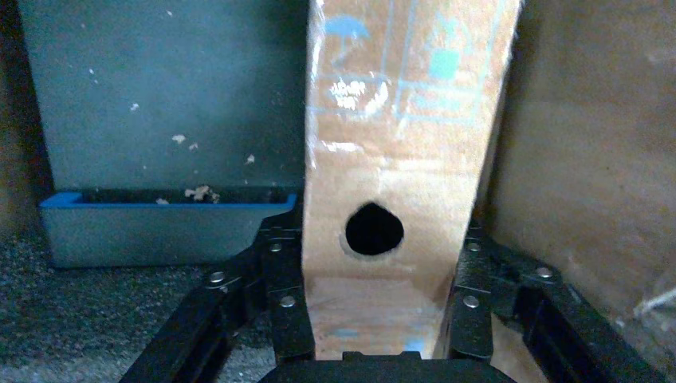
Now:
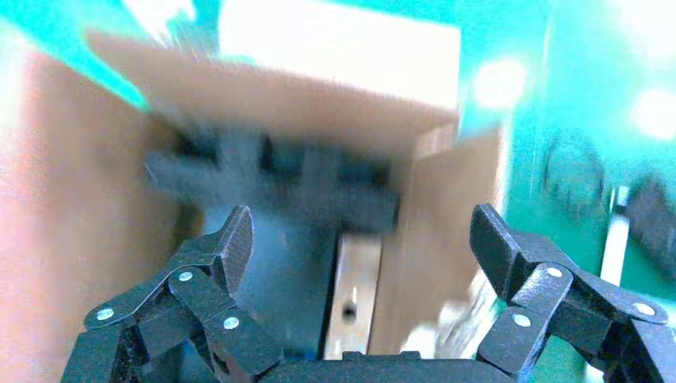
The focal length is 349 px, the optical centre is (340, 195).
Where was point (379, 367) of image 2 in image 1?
on the gripper
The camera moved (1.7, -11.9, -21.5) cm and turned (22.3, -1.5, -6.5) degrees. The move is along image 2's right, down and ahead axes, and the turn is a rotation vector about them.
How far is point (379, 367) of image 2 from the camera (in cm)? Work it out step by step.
Match in image 1: it moves with the camera, so can't triangulate
Depth: about 7.7 cm
